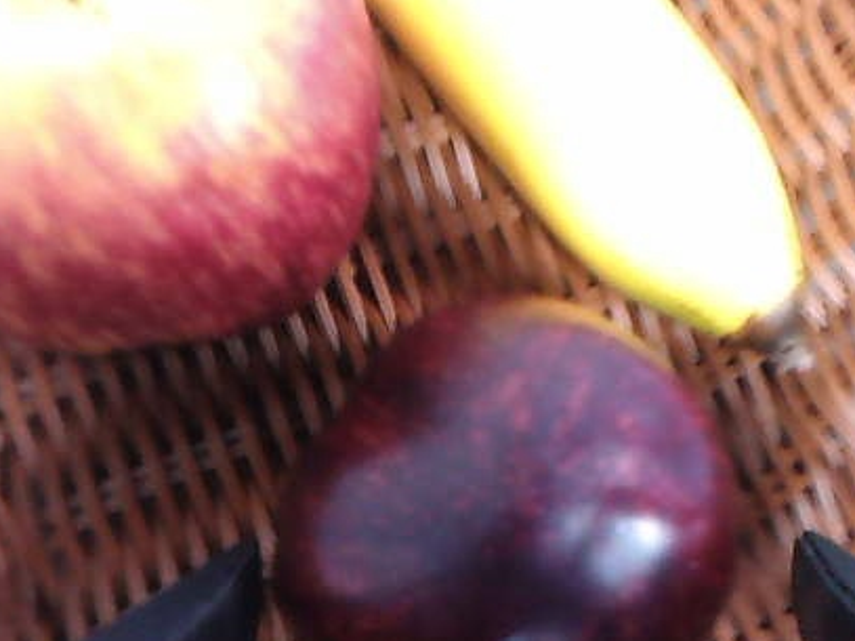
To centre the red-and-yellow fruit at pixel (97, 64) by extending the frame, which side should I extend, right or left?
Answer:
Left.
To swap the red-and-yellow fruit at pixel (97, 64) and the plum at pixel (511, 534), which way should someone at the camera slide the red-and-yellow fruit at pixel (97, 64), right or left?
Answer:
Right.
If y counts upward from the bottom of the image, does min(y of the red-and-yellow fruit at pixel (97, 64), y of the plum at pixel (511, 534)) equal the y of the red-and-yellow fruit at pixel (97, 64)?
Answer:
No.
